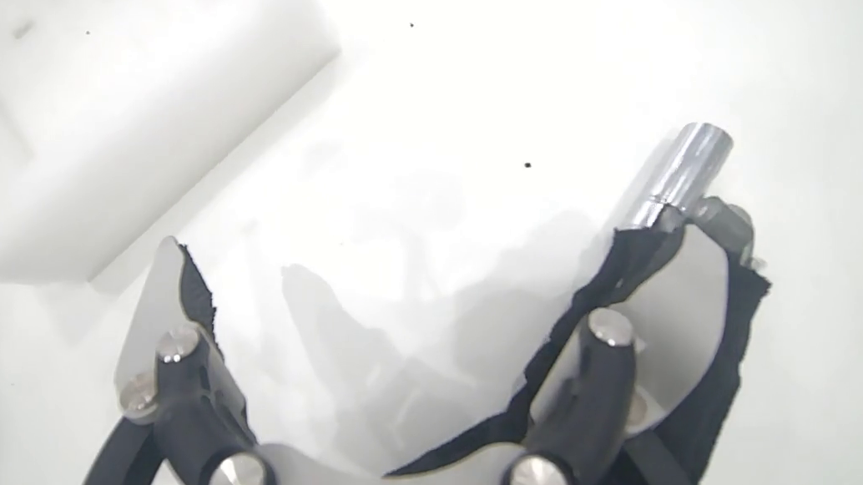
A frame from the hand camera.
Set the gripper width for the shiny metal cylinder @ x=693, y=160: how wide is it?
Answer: around 0.8 inches
